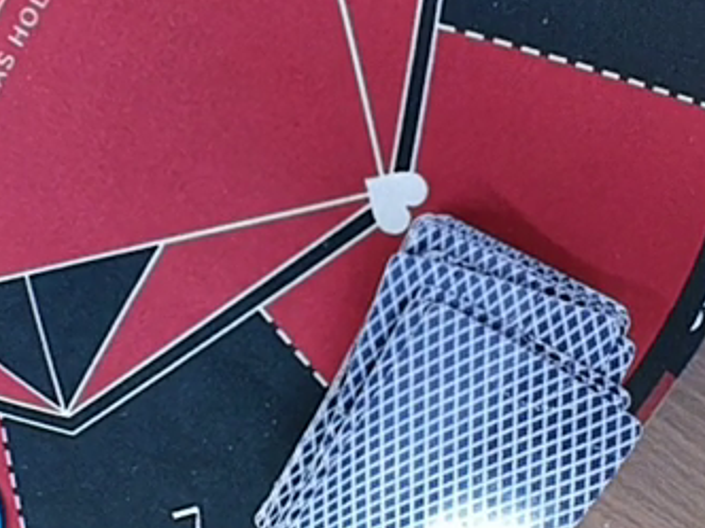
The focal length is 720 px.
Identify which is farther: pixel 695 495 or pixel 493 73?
pixel 695 495

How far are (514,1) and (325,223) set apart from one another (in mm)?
76

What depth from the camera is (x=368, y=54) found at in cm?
17.8

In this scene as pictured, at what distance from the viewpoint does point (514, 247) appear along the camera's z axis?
185mm

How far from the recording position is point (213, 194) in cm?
18.4

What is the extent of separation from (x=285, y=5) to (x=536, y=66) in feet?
0.219

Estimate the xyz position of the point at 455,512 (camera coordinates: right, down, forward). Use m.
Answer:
(0.024, 0.058, 0.161)

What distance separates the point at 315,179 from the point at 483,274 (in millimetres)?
51

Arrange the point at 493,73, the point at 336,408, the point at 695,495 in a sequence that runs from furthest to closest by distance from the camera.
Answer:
the point at 695,495 > the point at 493,73 > the point at 336,408

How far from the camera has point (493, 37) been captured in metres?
0.177

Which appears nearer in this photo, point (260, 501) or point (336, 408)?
point (336, 408)

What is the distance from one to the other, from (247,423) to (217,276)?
41 mm

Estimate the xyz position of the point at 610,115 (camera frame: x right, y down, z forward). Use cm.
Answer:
(6.8, -3.8, 17.9)

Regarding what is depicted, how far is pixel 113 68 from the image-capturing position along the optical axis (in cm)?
17.9

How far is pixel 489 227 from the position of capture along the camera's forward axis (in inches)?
7.24

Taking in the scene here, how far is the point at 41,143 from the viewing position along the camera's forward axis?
0.182 meters

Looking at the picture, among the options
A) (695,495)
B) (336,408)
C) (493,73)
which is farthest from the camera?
(695,495)

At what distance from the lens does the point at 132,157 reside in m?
0.183

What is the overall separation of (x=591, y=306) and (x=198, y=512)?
12.2cm

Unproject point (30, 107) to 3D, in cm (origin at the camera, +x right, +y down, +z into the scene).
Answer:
(-8.8, -4.2, 18.1)

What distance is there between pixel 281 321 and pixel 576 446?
0.081m

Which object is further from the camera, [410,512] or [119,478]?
[119,478]

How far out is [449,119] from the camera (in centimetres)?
18.0
